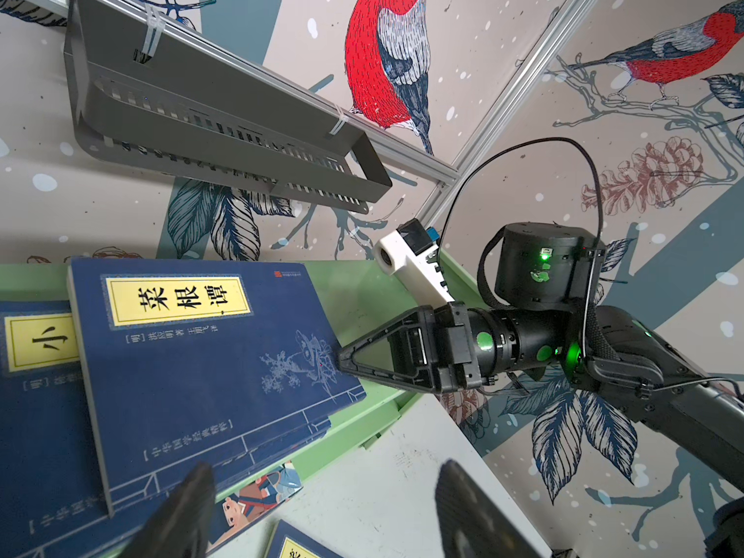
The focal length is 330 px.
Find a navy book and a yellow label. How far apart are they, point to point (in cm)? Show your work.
Navy book: at (206, 342), depth ≈ 22.2 cm
Yellow label: at (144, 299), depth ≈ 21.2 cm
Offset in the image plane ≈ 4.5 cm
Depth offset = 22.2 - 21.2 = 1.0 cm
Total distance = √(offset in the image plane² + depth offset²) = √(4.5² + 1.0²) = 4.6 cm
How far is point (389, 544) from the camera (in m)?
0.52
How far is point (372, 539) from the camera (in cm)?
51.0
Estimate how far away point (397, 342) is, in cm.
29.7
